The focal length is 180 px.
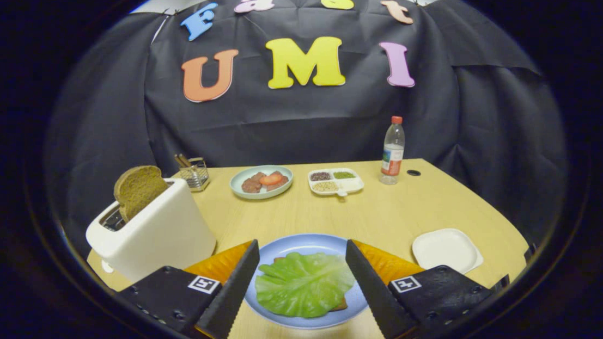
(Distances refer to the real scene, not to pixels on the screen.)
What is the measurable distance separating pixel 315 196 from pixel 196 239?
1.112 ft

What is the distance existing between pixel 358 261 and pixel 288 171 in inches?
19.84

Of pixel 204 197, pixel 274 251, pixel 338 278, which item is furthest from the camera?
pixel 204 197

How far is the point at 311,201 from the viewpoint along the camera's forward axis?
0.464m

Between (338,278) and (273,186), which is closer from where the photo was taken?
(338,278)

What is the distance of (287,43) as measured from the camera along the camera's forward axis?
618mm

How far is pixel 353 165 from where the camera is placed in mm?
708

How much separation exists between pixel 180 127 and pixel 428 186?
1113 mm

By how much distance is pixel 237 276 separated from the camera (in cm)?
8.2

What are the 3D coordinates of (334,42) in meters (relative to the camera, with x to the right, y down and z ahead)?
(0.152, -0.703, 0.613)

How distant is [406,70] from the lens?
2.066ft

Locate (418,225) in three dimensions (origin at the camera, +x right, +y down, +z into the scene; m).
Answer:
(0.256, 0.144, 0.303)

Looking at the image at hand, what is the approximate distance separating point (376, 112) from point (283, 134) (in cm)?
46.4

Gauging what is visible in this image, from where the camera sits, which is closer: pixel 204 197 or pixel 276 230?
pixel 276 230

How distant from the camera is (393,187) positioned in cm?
49.2

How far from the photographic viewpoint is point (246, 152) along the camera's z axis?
0.813 m

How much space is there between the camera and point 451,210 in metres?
0.316

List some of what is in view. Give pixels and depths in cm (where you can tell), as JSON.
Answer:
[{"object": "wire holder", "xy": [192, 172]}, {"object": "blue plate", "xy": [303, 243], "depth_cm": 28.2}, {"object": "wooden table", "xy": [390, 212], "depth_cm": 37.2}, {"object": "red cap", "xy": [396, 121], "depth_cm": 43.5}, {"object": "green lettuce leaf", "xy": [303, 284], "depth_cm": 18.5}, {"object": "small white square tray", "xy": [446, 250]}]
